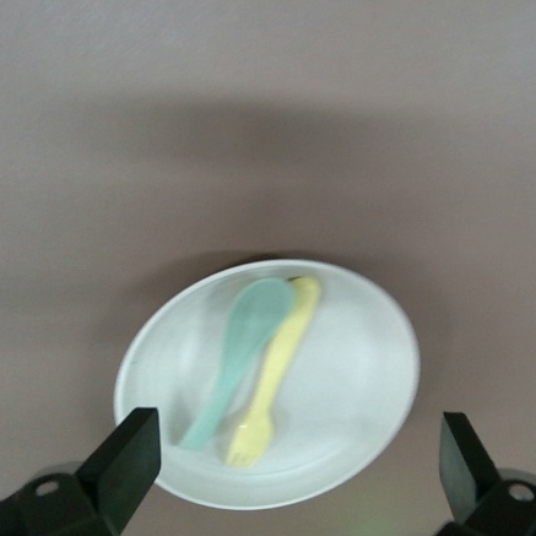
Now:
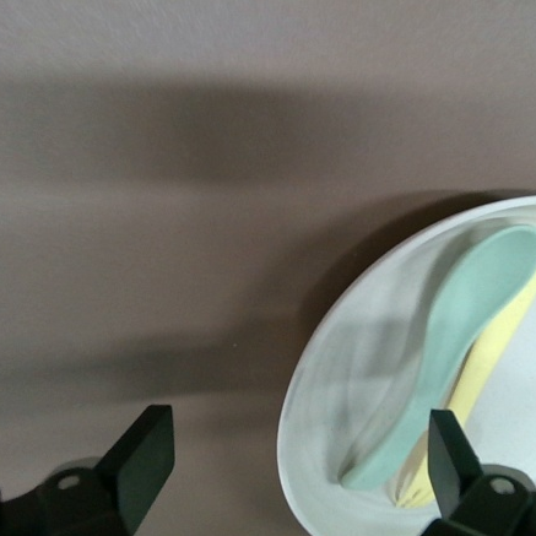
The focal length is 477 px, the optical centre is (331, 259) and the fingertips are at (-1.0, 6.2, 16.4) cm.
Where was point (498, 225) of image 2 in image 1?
[265, 274]
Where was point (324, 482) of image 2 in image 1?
[167, 444]
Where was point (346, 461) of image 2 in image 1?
[180, 427]
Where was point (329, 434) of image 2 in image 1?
[164, 401]
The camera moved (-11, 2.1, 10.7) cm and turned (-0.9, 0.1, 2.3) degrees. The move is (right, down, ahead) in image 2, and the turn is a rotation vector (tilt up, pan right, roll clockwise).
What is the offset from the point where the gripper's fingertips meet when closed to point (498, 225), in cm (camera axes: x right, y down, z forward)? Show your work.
In image 1: (265, 274)
Lens distortion: small
With the camera's turn undone = (265, 274) rotated by (0.9, -0.1, -2.3) degrees = (265, 269)
Parallax in x = 265 - 498 = -233 px
Pixels from centre = 265 - 331 = -66 px
Depth = (focal length * move right - pixels from centre * move ahead) / parallax = (477 * (-11) - (-66) * 10.7) / (-233) = (-5247 - (-706.2)) / (-233) = -4540.8 / (-233) = 19.5 cm
Right of the camera = (x - centre x) * depth / focal length = (498 - 331) * 19.5 / 477 = 6.8 cm
Down from the camera = (y - centre y) * depth / focal length = (225 - 259) * 19.5 / 477 = -1.4 cm
From the fingertips = (right, down, depth) - fingertips = (6.8, -1.4, 19.5) - (-1.0, 6.2, 16.4) = (7.8, -7.6, 3.1) cm
Would closing now pinch that exact spot? no
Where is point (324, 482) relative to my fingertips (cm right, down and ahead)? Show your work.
In image 1: (167, 444)
Lens distortion: small
With the camera's turn undone = (167, 444) rotated by (0.9, -0.1, -2.3) degrees = (174, 442)
Parallax in x = 174 - 324 = -150 px
Pixels from centre = 174 - 331 = -157 px
Depth = (focal length * move right - pixels from centre * move ahead) / parallax = (477 * (-11) - (-157) * 10.7) / (-150) = (-5247 - (-1679.9)) / (-150) = -3567.1 / (-150) = 23.8 cm
Right of the camera = (x - centre x) * depth / focal length = (324 - 331) * 23.8 / 477 = -0.3 cm
Down from the camera = (y - centre y) * depth / focal length = (482 - 259) * 23.8 / 477 = 11.1 cm
From the fingertips = (right, down, depth) - fingertips = (-0.3, 11.1, 23.8) - (-1.0, 6.2, 16.4) = (0.7, 4.9, 7.4) cm
Would closing now pinch that exact spot? no
